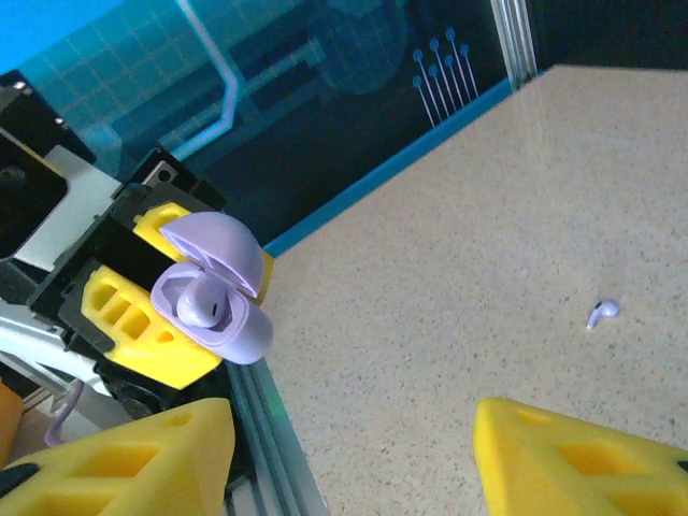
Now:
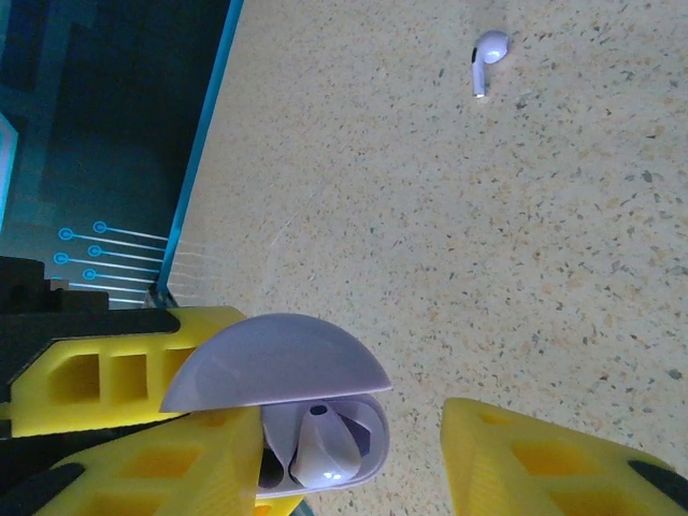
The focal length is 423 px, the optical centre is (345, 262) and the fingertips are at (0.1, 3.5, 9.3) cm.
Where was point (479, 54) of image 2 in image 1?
[601, 307]
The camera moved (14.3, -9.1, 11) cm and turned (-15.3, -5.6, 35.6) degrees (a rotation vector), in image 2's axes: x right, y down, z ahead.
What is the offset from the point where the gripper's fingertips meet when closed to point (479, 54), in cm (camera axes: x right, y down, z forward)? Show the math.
Same point in image 1: (601, 307)
Lens distortion: small
With the camera's turn undone = (601, 307) rotated by (15.3, 5.6, -35.6) degrees = (615, 6)
Disparity in x = 615 - 479 = 136 px
Pixels from centre = 615 - 345 = 270 px
Depth = (focal length * move right - pixels from centre * move ahead) / disparity = (423 * 14.3 - 270 * 11) / 136 = (6048.9 - 2970) / 136 = 3078.9 / 136 = 22.6 cm
Right of the camera: about 7.3 cm
Down from the camera: about -11.3 cm
Offset = (right, down, depth) - fingertips = (7.3, -11.3, 22.6) - (0.1, 3.5, 9.3) = (7.2, -14.8, 13.3) cm
Would closing now pinch that exact spot? no
